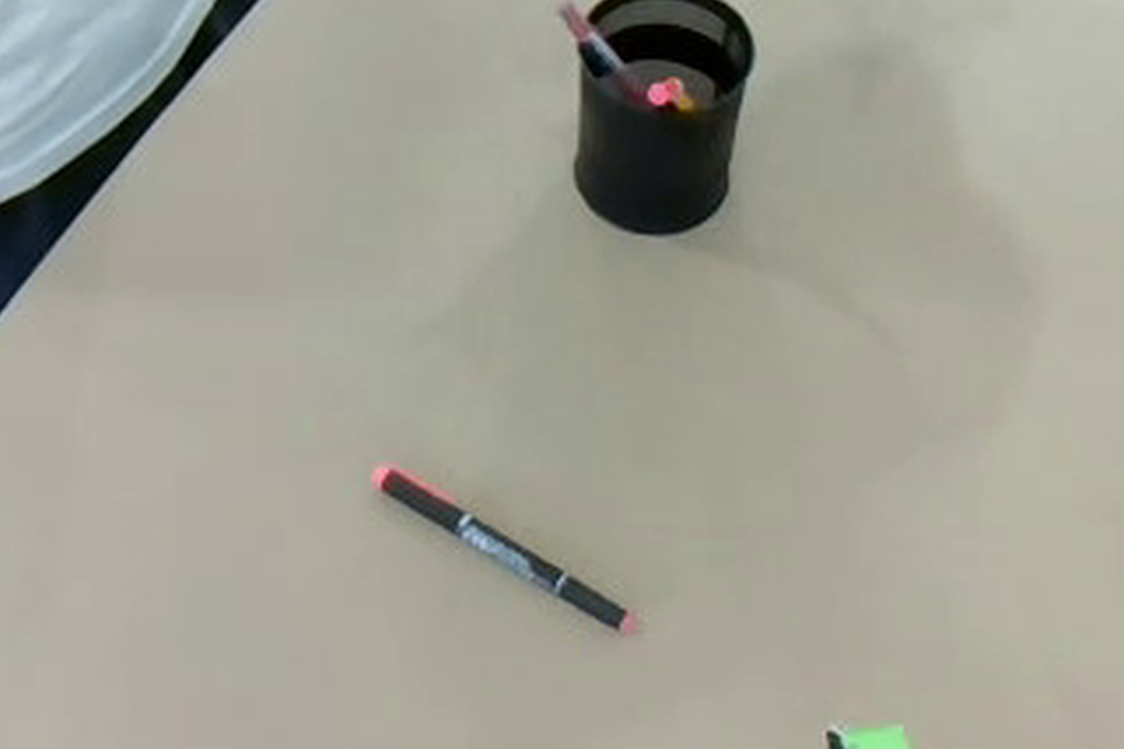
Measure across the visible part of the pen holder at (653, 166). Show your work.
Real span ≈ 7.4 cm
Edges: (581, 98), (737, 120)
Apparent span = √((737 - 581)² + (120 - 98)²) = 158 px
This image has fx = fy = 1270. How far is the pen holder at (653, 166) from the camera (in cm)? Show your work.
Distance from the camera = focal length × real span / apparent span = 1270 × 7.4 / 158 = 59.5 cm
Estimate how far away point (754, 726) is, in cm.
53.8
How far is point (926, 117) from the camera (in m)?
0.669
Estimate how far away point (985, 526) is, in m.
0.570
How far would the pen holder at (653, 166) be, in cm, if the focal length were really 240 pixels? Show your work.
Distance from the camera = focal length × real span / apparent span = 240 × 7.4 / 158 = 11.2 cm
